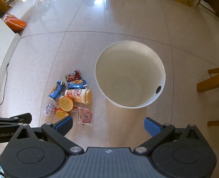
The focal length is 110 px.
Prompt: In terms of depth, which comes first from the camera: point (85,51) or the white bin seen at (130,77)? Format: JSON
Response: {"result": "white bin seen at (130,77)"}

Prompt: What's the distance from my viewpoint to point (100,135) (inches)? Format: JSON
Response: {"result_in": 20.0}

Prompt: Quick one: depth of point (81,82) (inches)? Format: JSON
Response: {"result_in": 21.7}

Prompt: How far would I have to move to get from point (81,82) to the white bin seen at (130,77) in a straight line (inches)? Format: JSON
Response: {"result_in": 9.7}

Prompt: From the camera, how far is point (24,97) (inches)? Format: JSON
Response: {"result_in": 22.5}

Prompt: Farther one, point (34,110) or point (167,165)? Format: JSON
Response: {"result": "point (34,110)"}

